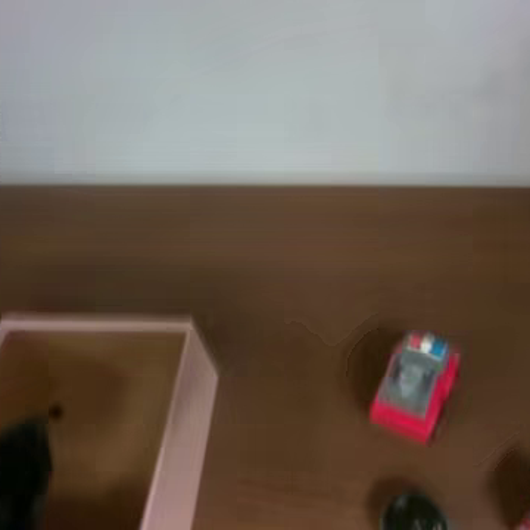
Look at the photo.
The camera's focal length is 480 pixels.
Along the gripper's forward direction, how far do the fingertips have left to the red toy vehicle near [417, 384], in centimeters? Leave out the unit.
23.8

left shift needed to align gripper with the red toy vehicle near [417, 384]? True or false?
false

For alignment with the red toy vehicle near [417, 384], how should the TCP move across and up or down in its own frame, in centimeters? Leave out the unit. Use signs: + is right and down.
[10.9, 17.7]

